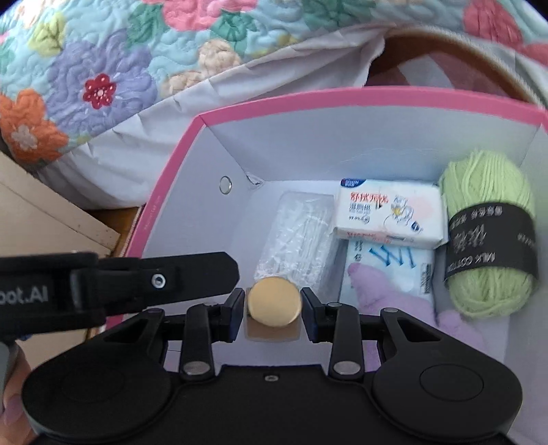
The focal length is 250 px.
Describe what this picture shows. A black gripper holds a small object with a round tan top over an open pink-edged box containing small packets, a purple item and a pale green bundle with a black band, with a colorful floral crocheted cloth behind it.
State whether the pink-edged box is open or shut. The pink-edged box is open at the top, so its contents can be seen.
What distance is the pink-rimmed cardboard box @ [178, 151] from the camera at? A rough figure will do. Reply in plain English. From the viewpoint of this photo, the pink-rimmed cardboard box @ [178, 151] is 0.19 m away.
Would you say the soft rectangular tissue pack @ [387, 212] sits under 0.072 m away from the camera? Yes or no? No
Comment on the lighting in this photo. The scene is lit fairly evenly with soft light, and the box's contents are easy to see.
